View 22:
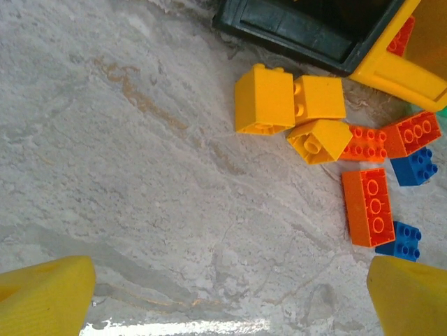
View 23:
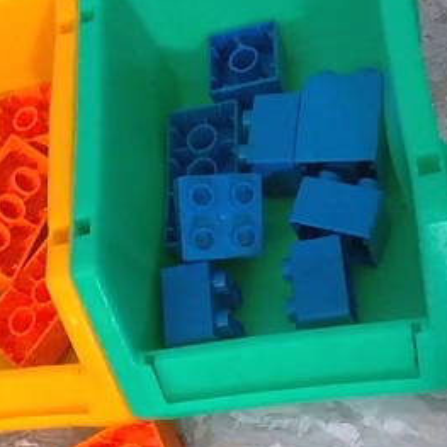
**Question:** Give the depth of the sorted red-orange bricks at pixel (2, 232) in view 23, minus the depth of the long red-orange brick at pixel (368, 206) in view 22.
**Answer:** 6.1 cm

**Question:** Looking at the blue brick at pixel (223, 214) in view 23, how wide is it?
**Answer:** 3.2 cm

